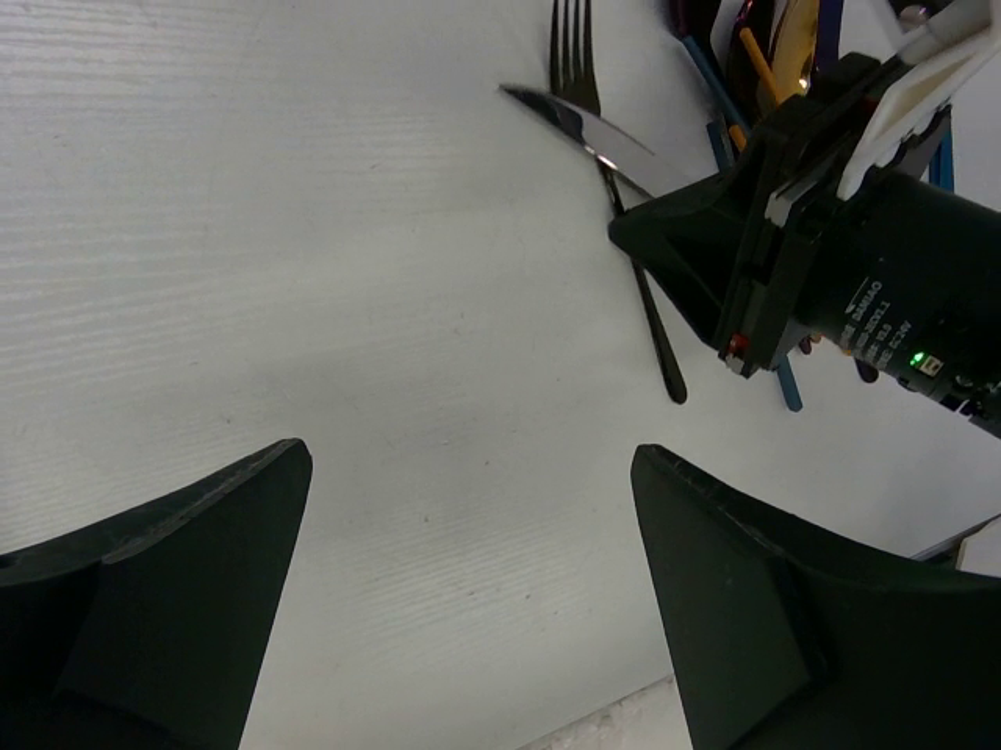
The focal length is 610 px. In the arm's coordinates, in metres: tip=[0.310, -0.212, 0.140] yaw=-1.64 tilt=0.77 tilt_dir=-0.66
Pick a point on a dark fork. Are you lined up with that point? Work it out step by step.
Dark fork: pixel (571, 47)
Where the gripper would land, going straight down: (344, 357)
Error right in the picture ≈ 0.101 m
Error up in the picture ≈ 0.125 m
Picture right, in the arm's axes = (cos(yaw), sin(yaw)) = (cos(-1.64), sin(-1.64)) = (-0.069, -0.998)
Picture up, in the arm's axes = (-sin(yaw), cos(yaw)) = (0.998, -0.069)
Move = error right · picture right + error up · picture up = 0.101 · (-0.069, -0.998) + 0.125 · (0.998, -0.069) = (0.118, -0.109) m
Target = tip + move = (0.310, -0.212) + (0.118, -0.109) = (0.428, -0.321) m
Distance to move = √(0.118² + (-0.109)²) = 0.161 m
Lined up (within 0.02 m)? 0.161 ≥ 0.02, so no
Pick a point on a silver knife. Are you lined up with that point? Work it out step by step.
Silver knife: pixel (610, 144)
Where the gripper would land, going straight down: (344, 357)
Error right in the picture ≈ 0.124 m
Error up in the picture ≈ 0.088 m
Picture right, in the arm's axes = (cos(yaw), sin(yaw)) = (cos(-1.64), sin(-1.64)) = (-0.069, -0.998)
Picture up, in the arm's axes = (-sin(yaw), cos(yaw)) = (0.998, -0.069)
Move = error right · picture right + error up · picture up = 0.124 · (-0.069, -0.998) + 0.088 · (0.998, -0.069) = (0.079, -0.130) m
Target = tip + move = (0.310, -0.212) + (0.079, -0.130) = (0.389, -0.342) m
Distance to move = √(0.079² + (-0.130)²) = 0.152 m
Lined up (within 0.02 m)? 0.152 ≥ 0.02, so no
